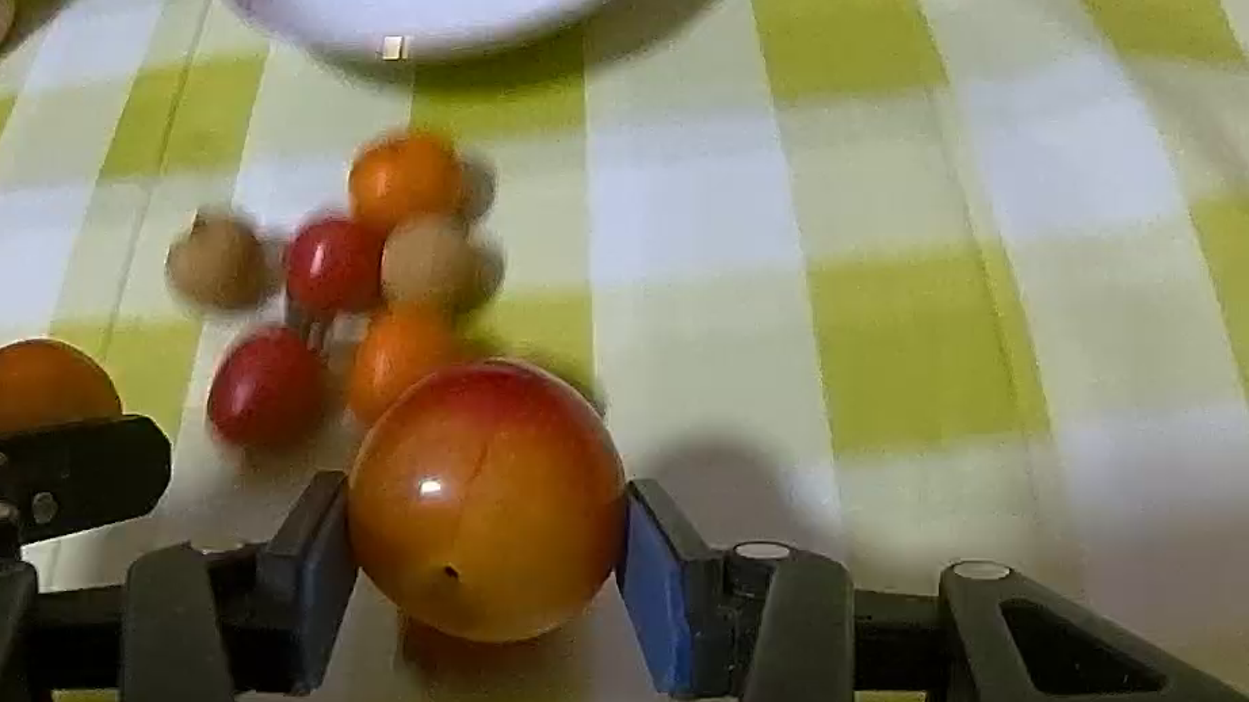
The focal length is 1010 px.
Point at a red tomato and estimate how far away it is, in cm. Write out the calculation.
Pixel: (272, 386)
Opposite edges: (267, 328), (267, 447)
Apparent span = 447 - 328 = 119 px
Real span: about 3.1 cm
Distance from the camera = focal length * real span / apparent span = 1010 * 3.1 / 119 = 26.3 cm
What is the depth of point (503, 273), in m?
0.282
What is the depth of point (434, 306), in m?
0.266
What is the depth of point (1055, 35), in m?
0.277
